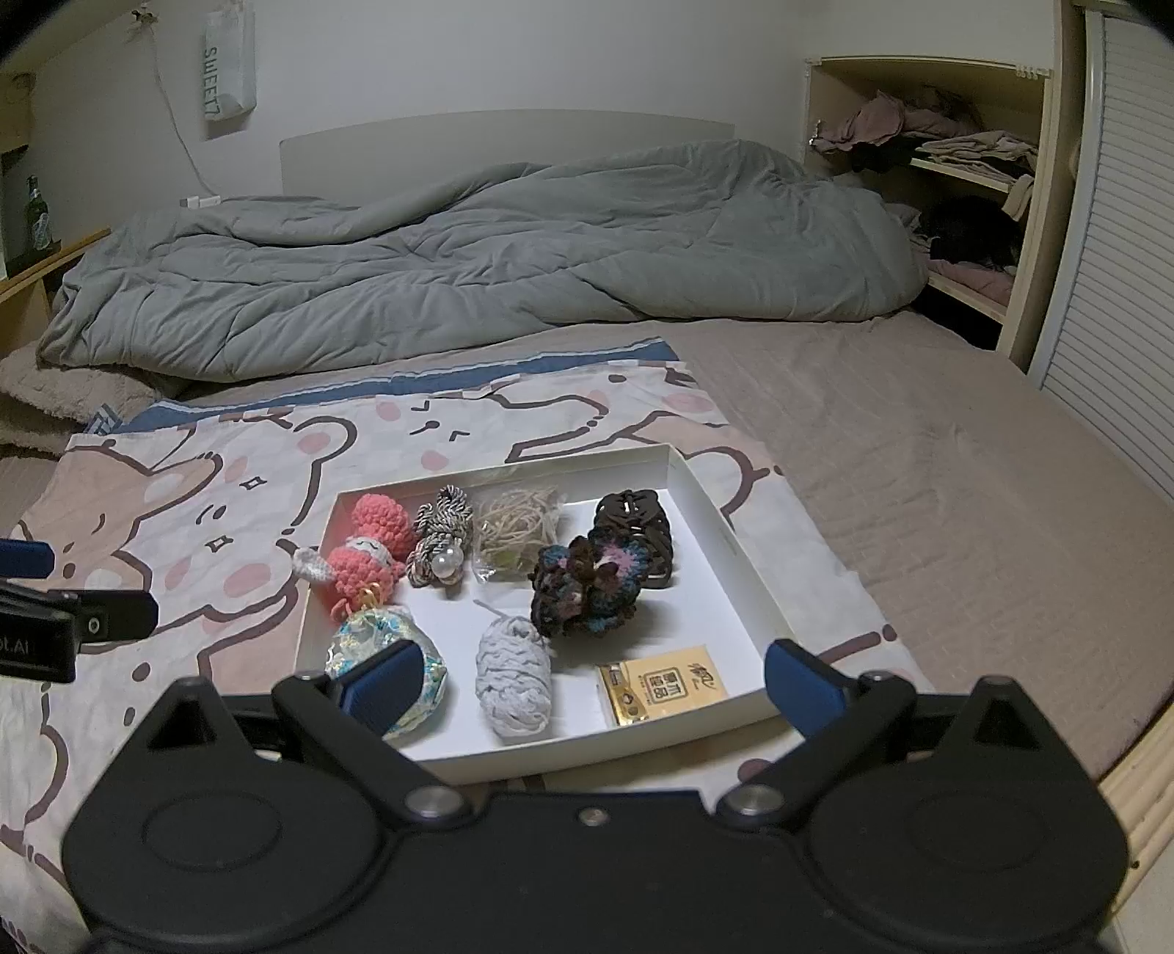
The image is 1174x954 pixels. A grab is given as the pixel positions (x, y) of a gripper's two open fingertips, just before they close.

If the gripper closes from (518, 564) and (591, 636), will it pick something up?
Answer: Yes

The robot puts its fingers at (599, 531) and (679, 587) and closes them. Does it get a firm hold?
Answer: No

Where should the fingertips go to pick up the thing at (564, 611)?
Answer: [[515, 600], [641, 616]]

